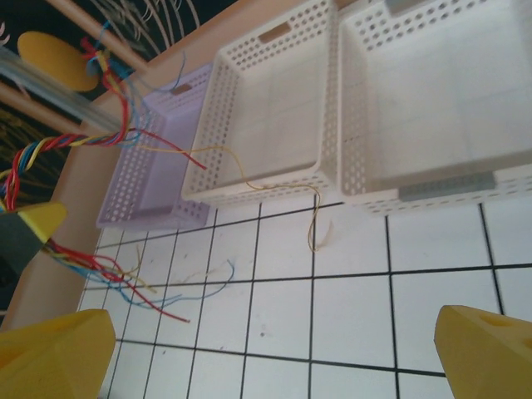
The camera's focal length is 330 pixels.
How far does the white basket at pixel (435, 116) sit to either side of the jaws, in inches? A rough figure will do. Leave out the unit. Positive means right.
8
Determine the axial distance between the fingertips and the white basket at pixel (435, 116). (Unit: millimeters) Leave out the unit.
352
